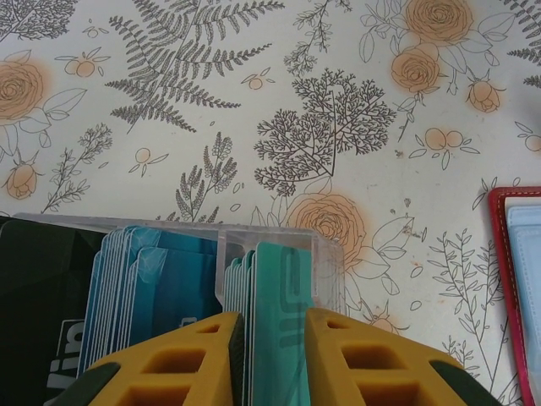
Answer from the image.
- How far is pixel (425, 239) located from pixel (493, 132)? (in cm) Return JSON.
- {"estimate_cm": 7.2}
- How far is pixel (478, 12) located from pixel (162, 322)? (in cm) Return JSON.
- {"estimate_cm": 23.7}
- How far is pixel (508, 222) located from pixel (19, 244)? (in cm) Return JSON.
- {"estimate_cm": 19.6}
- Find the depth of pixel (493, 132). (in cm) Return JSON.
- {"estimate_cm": 17.7}
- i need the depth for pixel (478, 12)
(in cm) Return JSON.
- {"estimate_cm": 19.6}
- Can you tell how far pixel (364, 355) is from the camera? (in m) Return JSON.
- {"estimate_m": 0.071}
